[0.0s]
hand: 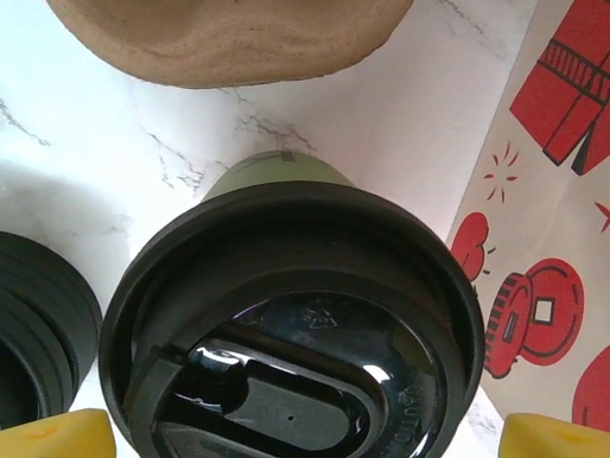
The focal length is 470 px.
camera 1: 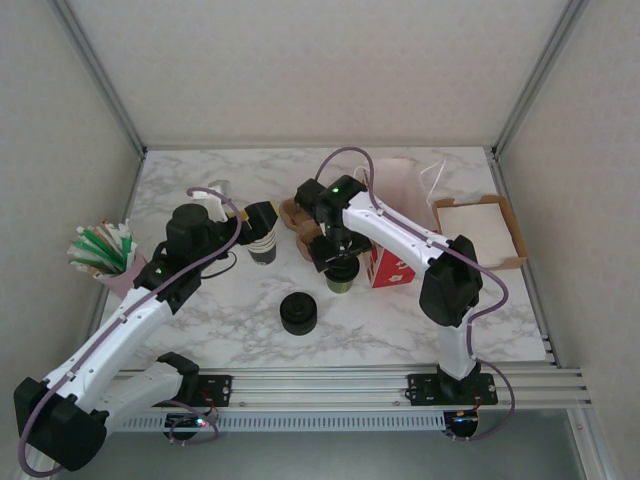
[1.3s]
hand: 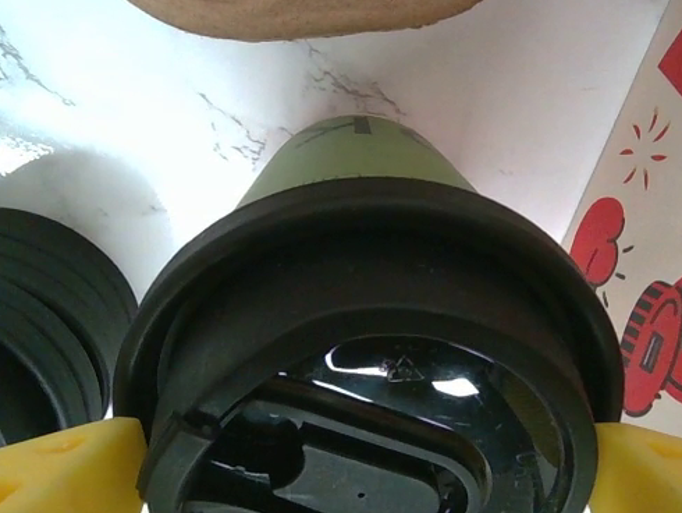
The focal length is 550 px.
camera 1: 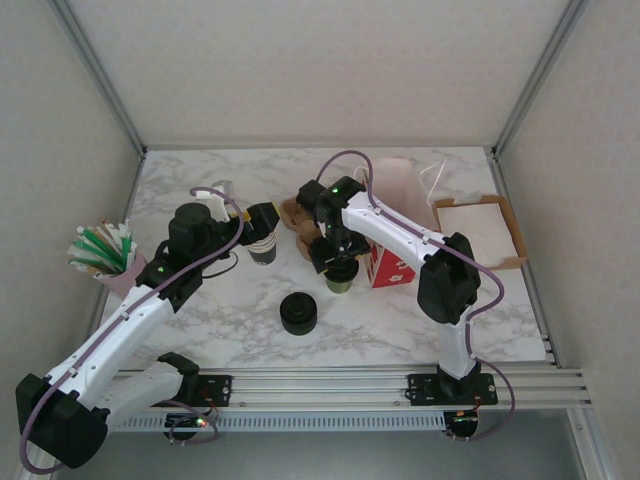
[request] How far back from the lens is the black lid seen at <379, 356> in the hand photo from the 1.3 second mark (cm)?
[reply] Estimated at 7.6 cm.
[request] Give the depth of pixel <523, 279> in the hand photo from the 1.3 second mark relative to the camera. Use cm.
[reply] Close to 8.3 cm.
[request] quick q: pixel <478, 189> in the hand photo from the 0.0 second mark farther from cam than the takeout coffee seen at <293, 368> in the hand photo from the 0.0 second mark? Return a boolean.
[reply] True
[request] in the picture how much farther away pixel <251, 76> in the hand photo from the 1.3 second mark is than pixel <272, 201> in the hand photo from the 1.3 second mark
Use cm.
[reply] 9.2 cm.
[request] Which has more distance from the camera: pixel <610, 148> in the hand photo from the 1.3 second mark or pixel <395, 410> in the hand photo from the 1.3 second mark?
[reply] Pixel <610, 148> in the hand photo from the 1.3 second mark is further away.
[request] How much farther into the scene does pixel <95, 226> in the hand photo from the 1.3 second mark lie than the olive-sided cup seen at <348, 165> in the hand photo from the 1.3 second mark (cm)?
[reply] It's 9.3 cm deeper.
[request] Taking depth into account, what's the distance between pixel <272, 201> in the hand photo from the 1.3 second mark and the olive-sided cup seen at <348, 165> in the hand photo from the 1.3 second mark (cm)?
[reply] 3.0 cm or so.
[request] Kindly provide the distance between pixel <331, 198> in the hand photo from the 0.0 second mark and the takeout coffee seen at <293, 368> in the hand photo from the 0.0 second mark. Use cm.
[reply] Roughly 3.3 cm.
